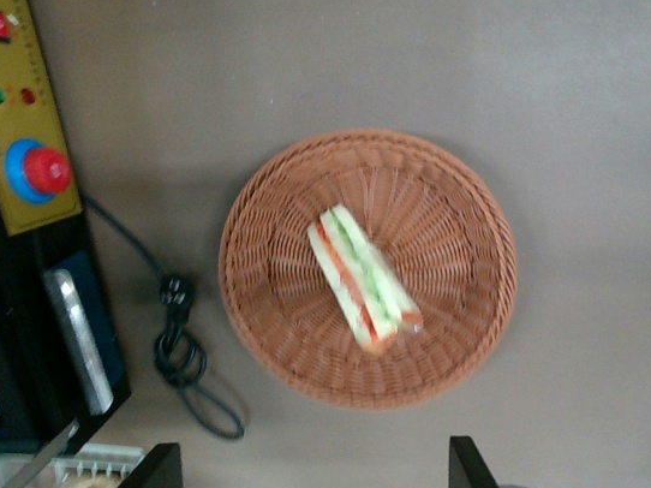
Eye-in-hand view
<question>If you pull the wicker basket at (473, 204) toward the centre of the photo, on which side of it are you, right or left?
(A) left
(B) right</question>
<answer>A</answer>
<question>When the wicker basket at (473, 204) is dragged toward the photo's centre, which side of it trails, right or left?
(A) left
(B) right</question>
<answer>B</answer>
